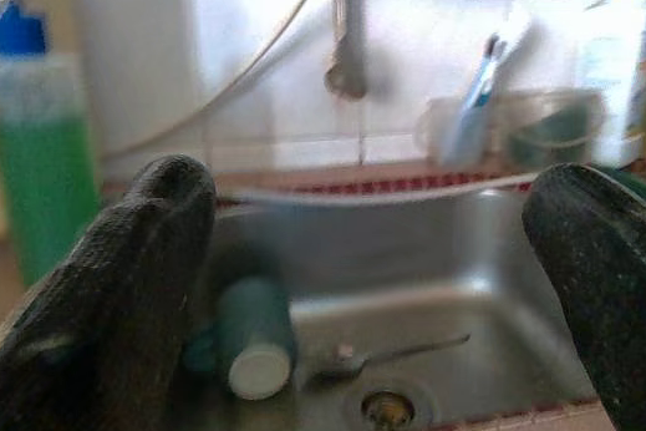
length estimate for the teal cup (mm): 118
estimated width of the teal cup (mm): 74
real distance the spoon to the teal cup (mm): 158
